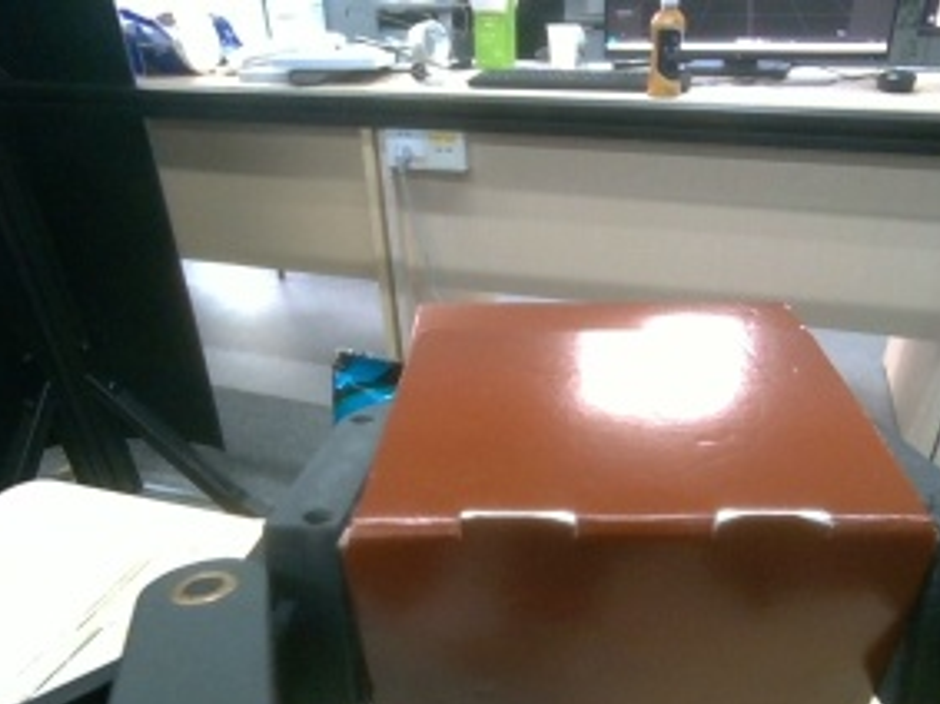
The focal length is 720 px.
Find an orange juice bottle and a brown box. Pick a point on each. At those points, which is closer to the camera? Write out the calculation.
Orange juice bottle: at (659, 74), depth ≈ 125.8 cm
Brown box: at (639, 539), depth ≈ 6.6 cm
Depths: 6.6 < 125.8
Closer: brown box
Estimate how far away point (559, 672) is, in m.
0.08
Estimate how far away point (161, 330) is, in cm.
125.2
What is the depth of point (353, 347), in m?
2.08
